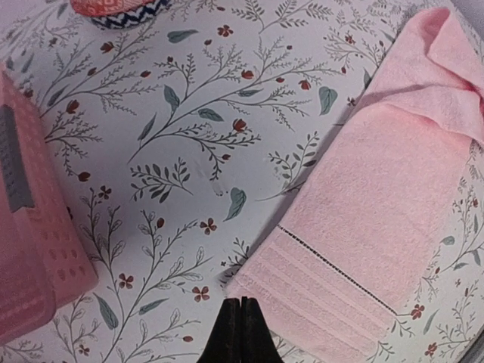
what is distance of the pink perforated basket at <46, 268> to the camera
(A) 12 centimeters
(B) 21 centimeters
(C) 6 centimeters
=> A
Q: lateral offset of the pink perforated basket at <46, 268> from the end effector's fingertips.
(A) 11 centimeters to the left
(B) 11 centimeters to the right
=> A
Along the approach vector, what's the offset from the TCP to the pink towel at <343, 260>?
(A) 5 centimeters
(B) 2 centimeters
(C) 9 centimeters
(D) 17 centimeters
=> C
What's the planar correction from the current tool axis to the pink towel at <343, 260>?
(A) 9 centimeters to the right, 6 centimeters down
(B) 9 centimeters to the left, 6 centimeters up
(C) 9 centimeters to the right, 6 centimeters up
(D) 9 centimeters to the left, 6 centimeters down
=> A
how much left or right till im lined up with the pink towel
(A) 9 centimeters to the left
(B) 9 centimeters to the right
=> B
